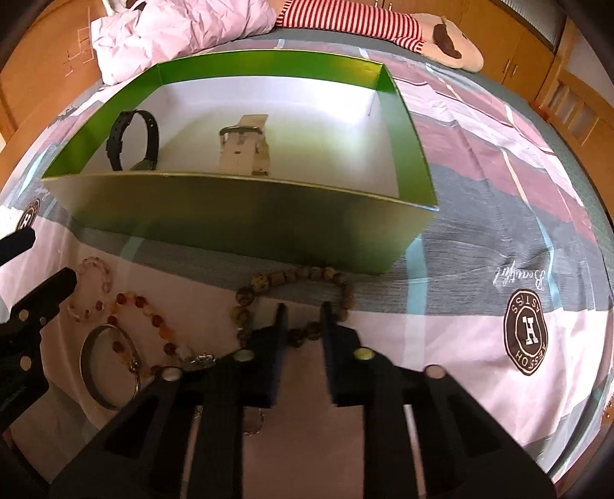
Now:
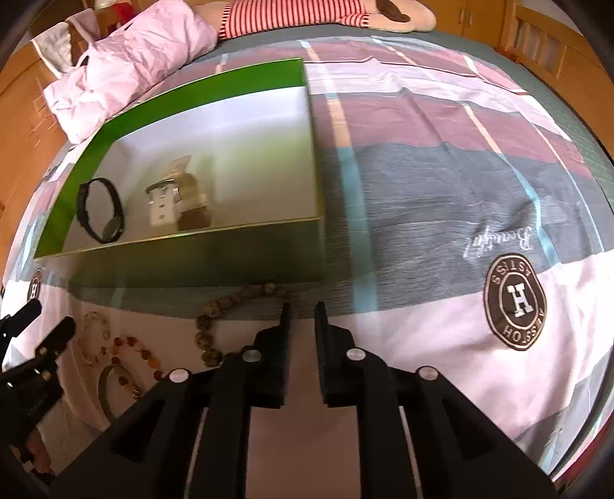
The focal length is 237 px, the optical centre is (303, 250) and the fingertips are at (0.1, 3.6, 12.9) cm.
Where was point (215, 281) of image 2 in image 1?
[263, 252]
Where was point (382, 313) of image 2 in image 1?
[427, 318]
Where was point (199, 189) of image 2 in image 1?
[267, 153]
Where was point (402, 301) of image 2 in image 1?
[445, 310]
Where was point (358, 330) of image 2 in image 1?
[406, 331]
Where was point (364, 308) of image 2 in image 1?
[415, 310]
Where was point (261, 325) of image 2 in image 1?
[313, 309]
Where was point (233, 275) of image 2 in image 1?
[286, 249]
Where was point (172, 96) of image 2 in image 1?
[233, 58]
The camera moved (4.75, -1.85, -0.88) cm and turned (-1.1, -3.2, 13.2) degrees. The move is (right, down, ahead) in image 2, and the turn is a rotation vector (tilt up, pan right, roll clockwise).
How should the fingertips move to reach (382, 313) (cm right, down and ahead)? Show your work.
Same point in image 1: (427, 318)
Lens distortion: too large to triangulate
Depth by eye ≈ 13.9 cm
Right of the camera ≈ 5.0 cm
Down from the camera ≈ 4.0 cm
Offset = (right, down, depth) − fingertips = (5.0, 4.0, 13.9) − (0.1, 3.6, 12.9) = (4.9, 0.4, 1.0) cm
Would the fingertips close on that exact spot? maybe
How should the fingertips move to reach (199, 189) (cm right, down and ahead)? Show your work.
Same point in image 1: (267, 153)
Lens distortion: too large to triangulate
Depth by eye ≈ 16.8 cm
Right of the camera ≈ -8.1 cm
Down from the camera ≈ -4.7 cm
Offset = (right, down, depth) − fingertips = (-8.1, -4.7, 16.8) − (0.1, 3.6, 12.9) = (-8.2, -8.3, 3.9) cm
Would the fingertips close on that exact spot? no
